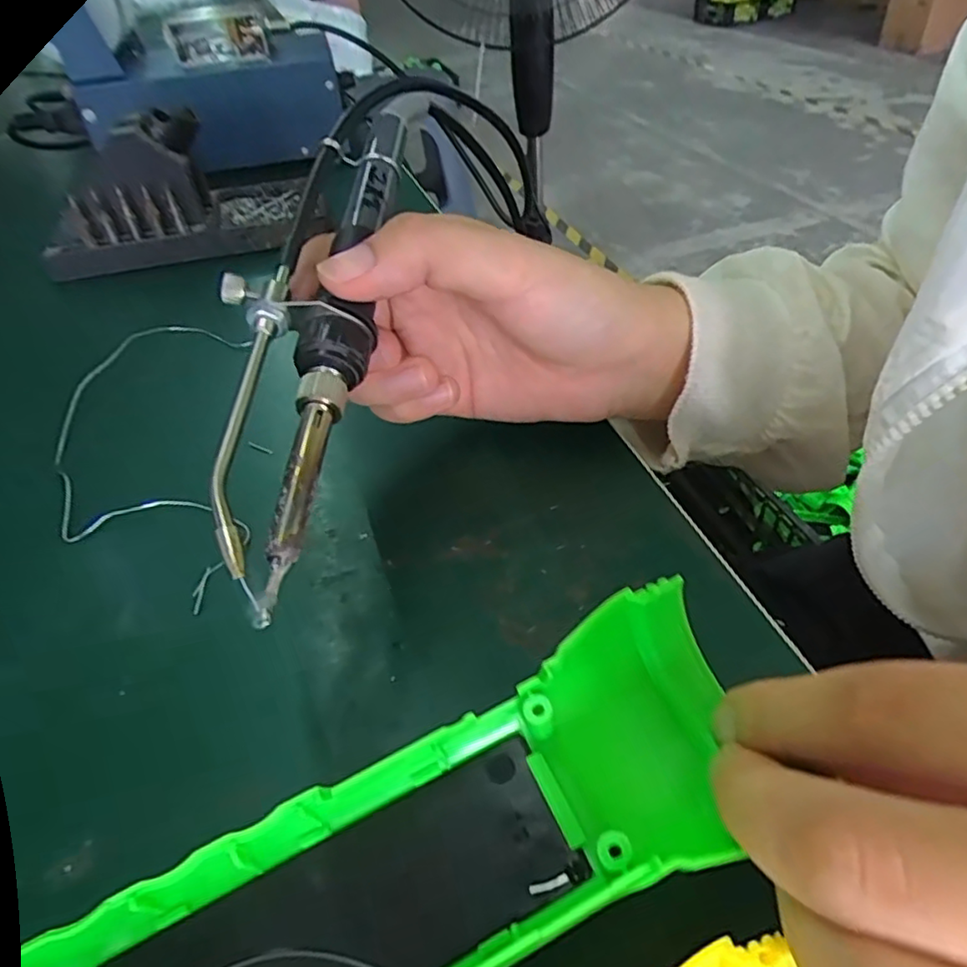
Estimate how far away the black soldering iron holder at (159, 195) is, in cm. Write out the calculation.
Edge pixels: (61, 210), (308, 172)
Actual size ≈ 14.8 cm
Size in the image = sqrt((308 - 61)^2 + (210 - 172)^2) = 250 px
Focal length ≈ 650 px
Distance = focal length * actual size / size in the image = 650 * 14.8 / 250 = 38.5 cm
